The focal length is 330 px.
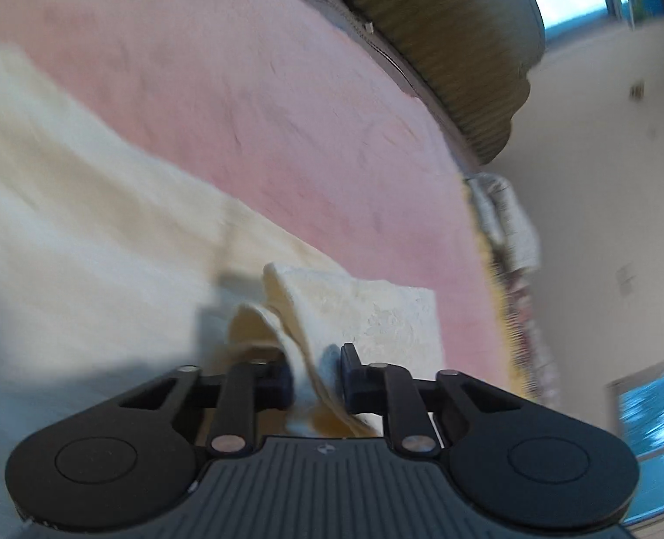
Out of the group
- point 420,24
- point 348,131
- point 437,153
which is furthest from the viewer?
point 420,24

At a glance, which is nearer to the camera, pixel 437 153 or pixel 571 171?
pixel 437 153

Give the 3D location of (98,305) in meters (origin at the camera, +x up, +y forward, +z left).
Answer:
(-0.015, 0.110, 0.097)

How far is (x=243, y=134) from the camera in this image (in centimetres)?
21.9

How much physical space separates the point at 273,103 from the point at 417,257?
0.237m

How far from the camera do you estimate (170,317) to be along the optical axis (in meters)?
0.136

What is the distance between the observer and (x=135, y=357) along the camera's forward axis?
11.6cm

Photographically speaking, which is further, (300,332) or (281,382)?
(300,332)

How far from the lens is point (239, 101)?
8.95 inches

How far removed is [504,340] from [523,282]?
516mm

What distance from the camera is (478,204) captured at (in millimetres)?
1010

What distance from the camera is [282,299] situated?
139 millimetres

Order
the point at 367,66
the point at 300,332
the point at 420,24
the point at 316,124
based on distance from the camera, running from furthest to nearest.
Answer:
the point at 420,24 > the point at 367,66 > the point at 316,124 > the point at 300,332

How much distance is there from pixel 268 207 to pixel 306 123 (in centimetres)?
12.9

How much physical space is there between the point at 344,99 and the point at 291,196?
23.5 cm

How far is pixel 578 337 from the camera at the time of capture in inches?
51.04

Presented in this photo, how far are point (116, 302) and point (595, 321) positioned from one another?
1.866 metres

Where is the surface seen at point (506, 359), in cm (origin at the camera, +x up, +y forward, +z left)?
(-20.2, 64.3, -39.8)

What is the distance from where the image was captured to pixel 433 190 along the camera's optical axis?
21.33 inches

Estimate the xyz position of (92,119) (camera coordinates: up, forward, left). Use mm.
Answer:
(79, 121, 124)

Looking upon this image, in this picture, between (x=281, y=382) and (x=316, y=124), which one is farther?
(x=316, y=124)

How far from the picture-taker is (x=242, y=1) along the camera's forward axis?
0.954 ft

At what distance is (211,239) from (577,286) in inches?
71.65
